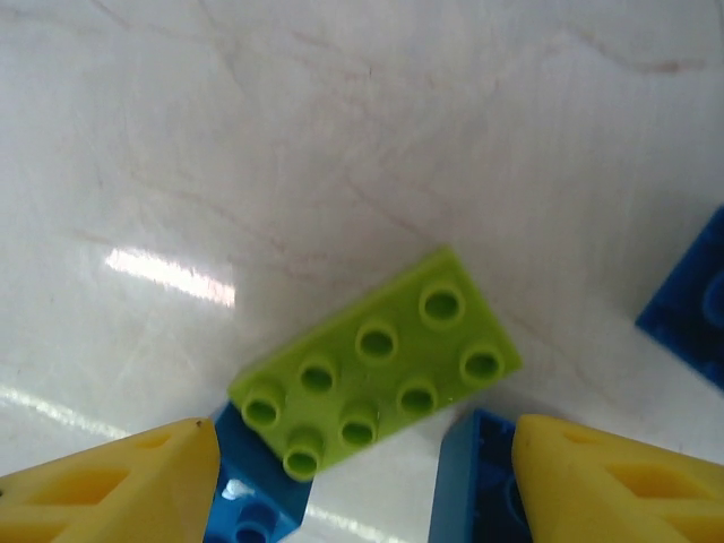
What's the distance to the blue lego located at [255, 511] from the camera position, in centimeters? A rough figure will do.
10

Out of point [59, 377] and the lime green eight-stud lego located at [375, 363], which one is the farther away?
point [59, 377]

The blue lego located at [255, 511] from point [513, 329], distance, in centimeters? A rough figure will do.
7

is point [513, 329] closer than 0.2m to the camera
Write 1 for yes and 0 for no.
1

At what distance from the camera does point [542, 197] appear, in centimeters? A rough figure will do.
10

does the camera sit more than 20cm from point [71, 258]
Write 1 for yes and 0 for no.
0

